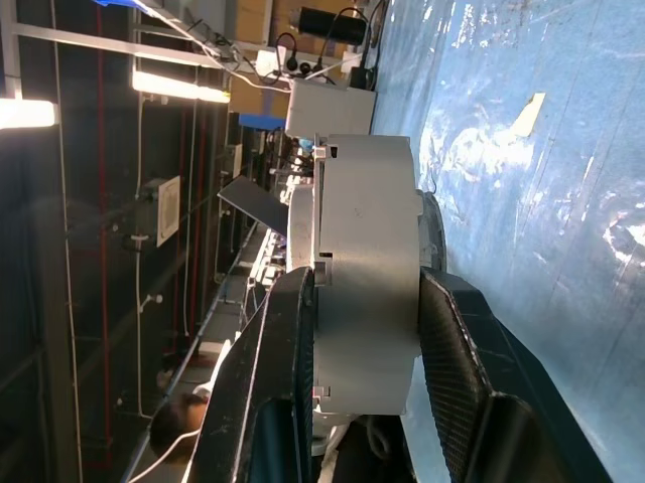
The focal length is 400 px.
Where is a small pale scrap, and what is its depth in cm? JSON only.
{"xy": [525, 115], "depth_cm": 21.3}
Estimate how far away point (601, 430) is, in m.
0.14
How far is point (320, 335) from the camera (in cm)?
9.4
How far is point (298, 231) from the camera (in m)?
0.11
